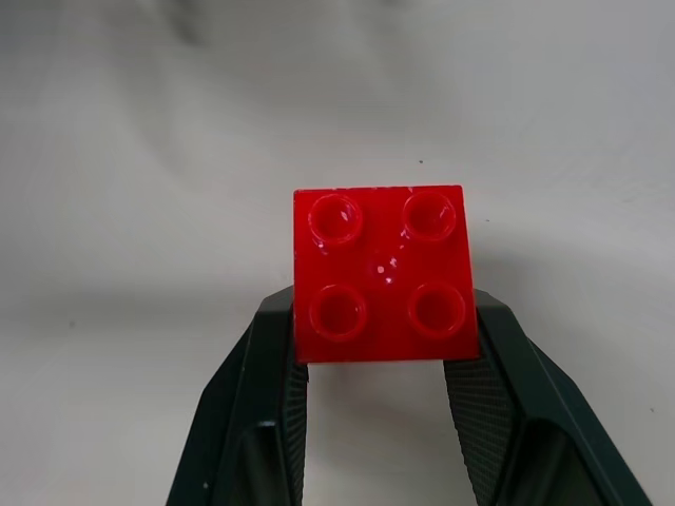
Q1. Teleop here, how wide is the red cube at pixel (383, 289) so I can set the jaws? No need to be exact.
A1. From the image, the width of the red cube at pixel (383, 289) is estimated at 31 millimetres.

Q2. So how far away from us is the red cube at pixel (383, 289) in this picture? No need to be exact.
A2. Looking through the camera, the red cube at pixel (383, 289) is about 71 millimetres away.

